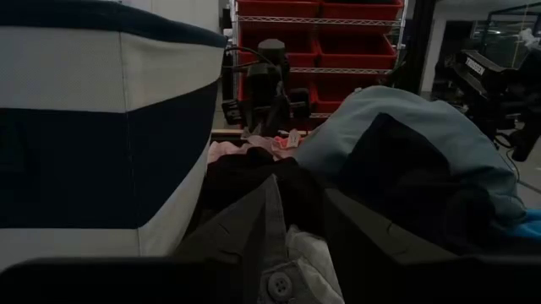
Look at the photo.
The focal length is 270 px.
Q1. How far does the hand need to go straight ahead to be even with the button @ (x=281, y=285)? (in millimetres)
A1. 43

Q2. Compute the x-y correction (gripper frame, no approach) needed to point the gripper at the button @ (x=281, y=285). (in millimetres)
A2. left: 5; down: 88

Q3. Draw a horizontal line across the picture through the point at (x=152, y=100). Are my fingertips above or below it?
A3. below

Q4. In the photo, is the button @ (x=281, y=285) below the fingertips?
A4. yes

